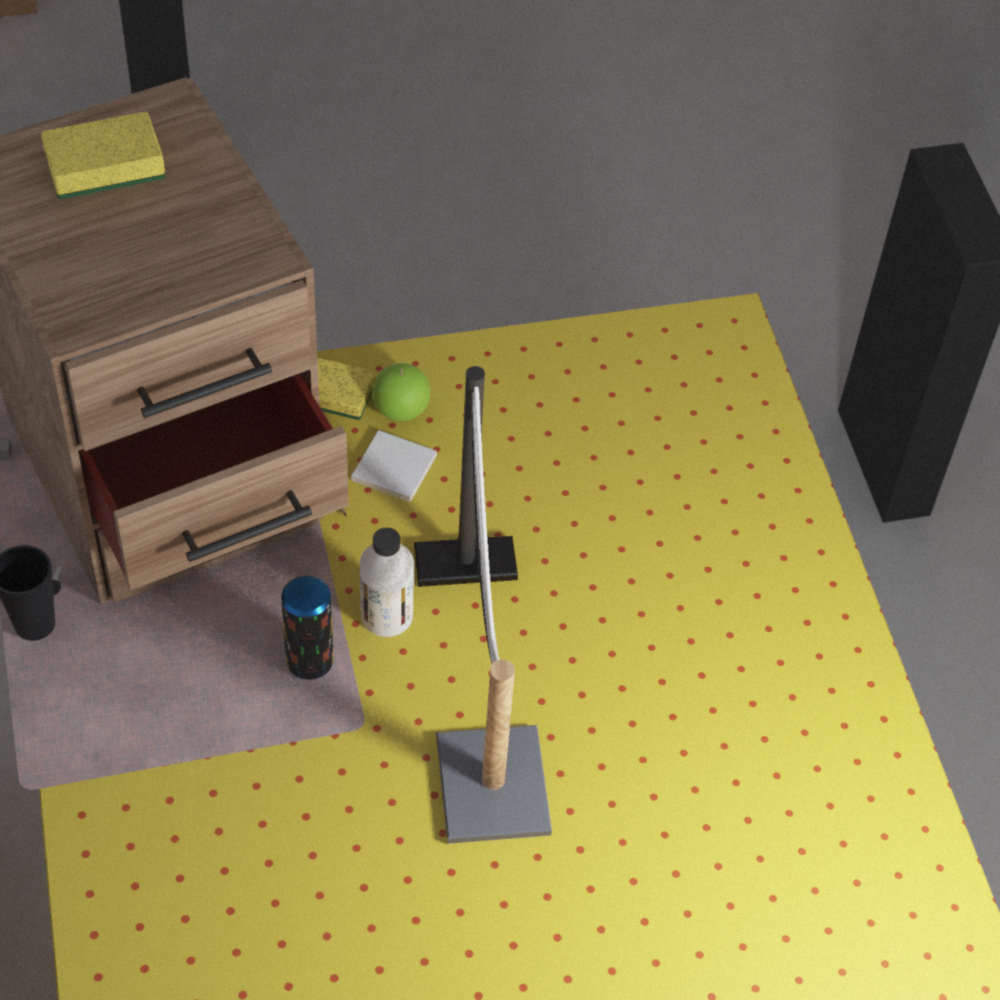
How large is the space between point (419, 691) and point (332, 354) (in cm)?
50.3

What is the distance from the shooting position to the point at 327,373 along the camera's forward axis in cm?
247.0

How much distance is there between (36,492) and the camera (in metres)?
2.372

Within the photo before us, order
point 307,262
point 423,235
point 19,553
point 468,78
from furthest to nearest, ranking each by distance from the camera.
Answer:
point 468,78, point 423,235, point 19,553, point 307,262

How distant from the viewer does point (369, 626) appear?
2.270 meters

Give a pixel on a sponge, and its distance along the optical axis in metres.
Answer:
(103, 155), 2.069 metres

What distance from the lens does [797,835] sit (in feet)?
7.040

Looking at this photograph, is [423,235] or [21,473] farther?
[423,235]

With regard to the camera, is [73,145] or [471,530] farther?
[471,530]

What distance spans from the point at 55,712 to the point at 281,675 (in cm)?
24.8

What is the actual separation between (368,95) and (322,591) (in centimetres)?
222.7

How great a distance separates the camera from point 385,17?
431.4 cm

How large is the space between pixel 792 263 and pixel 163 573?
2100mm

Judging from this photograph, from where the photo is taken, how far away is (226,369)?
6.769ft

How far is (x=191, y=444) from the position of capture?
2.236 meters

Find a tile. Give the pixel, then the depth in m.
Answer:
[394, 466], 2.408 m

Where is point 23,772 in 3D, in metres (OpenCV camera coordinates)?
(-0.508, 0.291, 2.150)

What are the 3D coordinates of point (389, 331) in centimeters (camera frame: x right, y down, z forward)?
(-20.7, -31.6, 377.9)

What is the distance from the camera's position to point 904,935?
6.830ft
